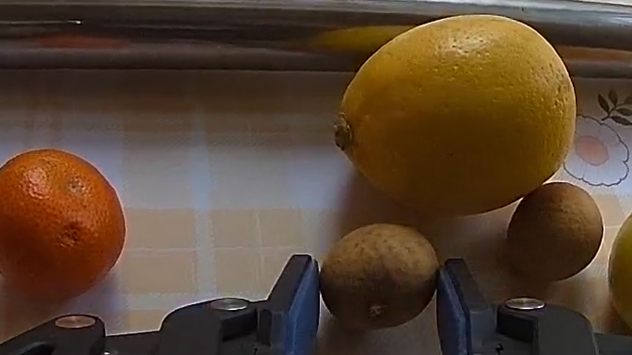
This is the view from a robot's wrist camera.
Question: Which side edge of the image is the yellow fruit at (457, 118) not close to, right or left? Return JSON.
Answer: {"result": "left"}

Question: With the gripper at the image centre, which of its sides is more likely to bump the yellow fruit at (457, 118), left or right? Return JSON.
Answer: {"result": "right"}

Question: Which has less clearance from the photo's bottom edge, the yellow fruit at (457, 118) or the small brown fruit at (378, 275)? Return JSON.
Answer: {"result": "the small brown fruit"}

